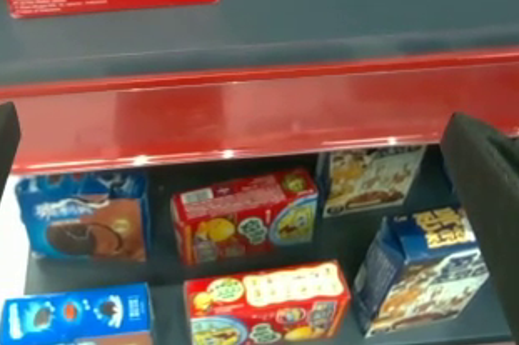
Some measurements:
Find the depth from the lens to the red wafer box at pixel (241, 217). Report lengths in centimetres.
Looks like 46.6 centimetres.

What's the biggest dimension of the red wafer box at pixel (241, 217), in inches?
Estimated 4.9 inches.

